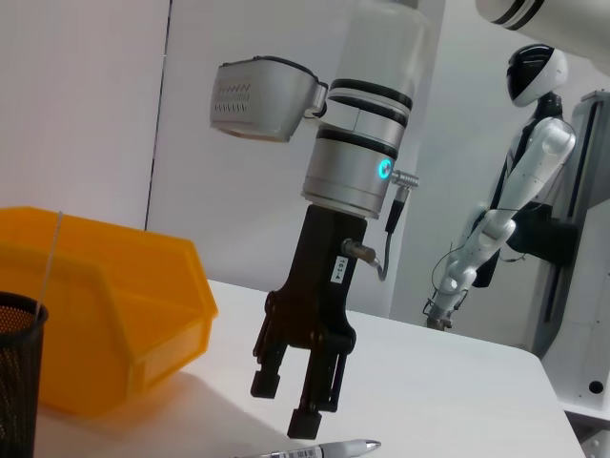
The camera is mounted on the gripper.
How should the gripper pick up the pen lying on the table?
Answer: It should close its fingers gently across the middle of the pen's barrel.
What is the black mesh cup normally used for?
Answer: Holding pens and similar stationery.
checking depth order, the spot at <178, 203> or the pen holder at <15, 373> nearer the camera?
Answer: the pen holder at <15, 373>
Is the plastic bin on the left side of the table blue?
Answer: No, it is yellow-orange.
